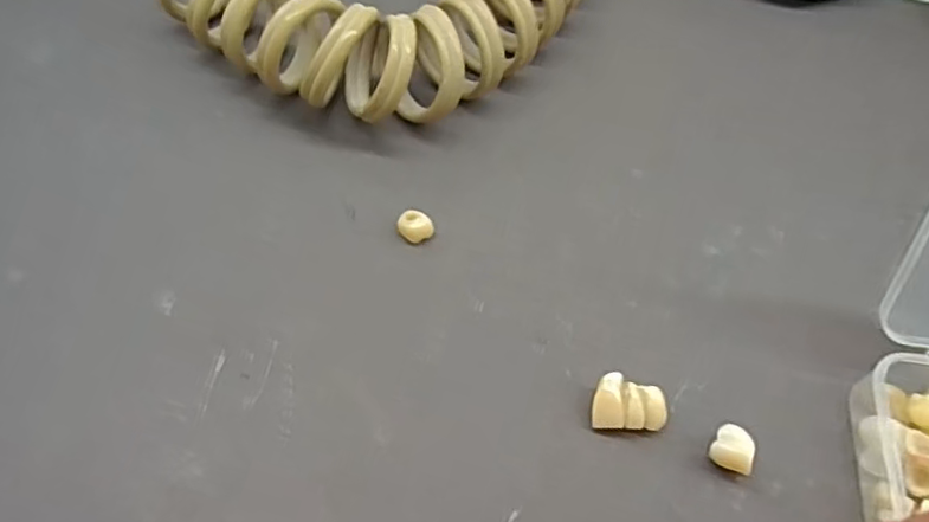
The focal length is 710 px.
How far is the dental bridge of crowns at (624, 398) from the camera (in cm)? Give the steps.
Endpoints: (590, 405), (667, 404)
Actual span ≈ 2.1 cm
Span in the image = sqrt((667 - 590)^2 + (405 - 404)^2) = 77 px
Distance = focal length * actual span / span in the image = 710 * 2.1 / 77 = 19.4 cm
